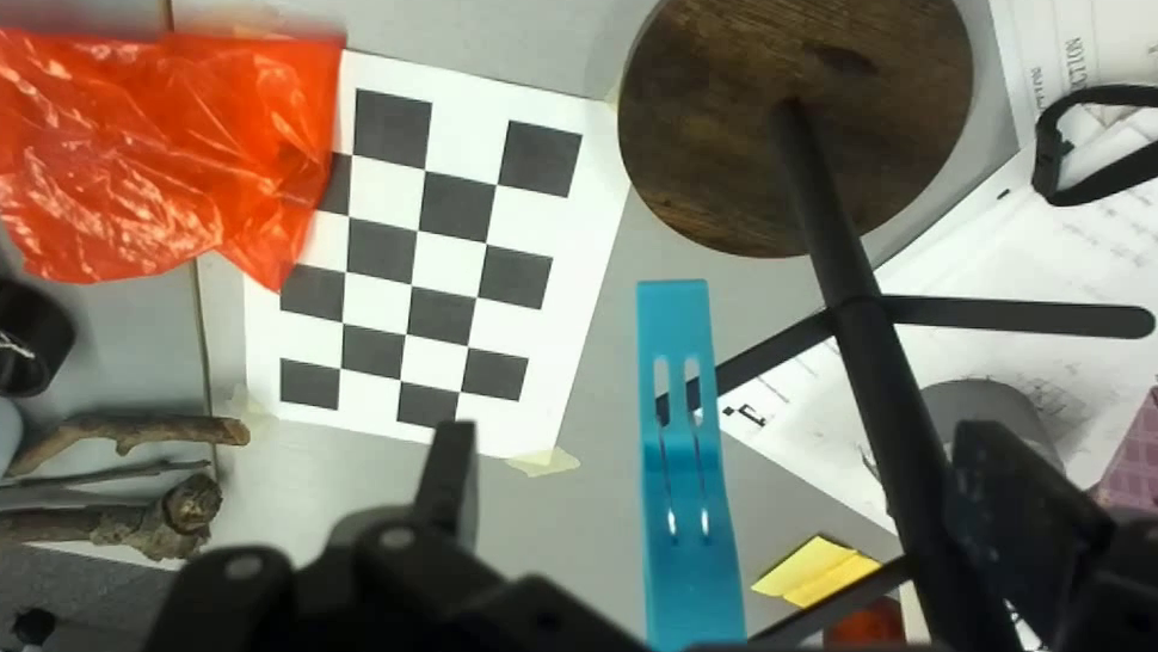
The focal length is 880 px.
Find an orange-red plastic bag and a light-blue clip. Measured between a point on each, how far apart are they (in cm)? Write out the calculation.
Orange-red plastic bag: at (147, 142), depth ≈ 45.8 cm
Light-blue clip: at (694, 588), depth ≈ 21.4 cm
Gap across the image ≈ 29.3 cm
Depth gap = 45.8 - 21.4 = 24.4 cm
Straight-line distance = √(gap across the image² + depth gap²) = √(29.3² + 24.4²) = 38.1 cm
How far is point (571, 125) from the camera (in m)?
0.458
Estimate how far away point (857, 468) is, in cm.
59.7
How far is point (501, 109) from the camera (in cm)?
45.5
